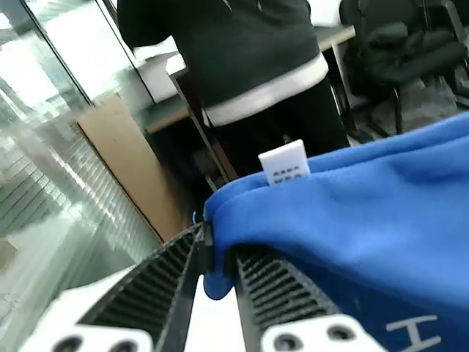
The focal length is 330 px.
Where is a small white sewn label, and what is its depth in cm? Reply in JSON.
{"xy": [287, 164], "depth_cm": 12.0}
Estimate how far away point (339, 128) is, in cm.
107.1
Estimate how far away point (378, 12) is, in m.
1.847
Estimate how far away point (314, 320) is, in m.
0.076
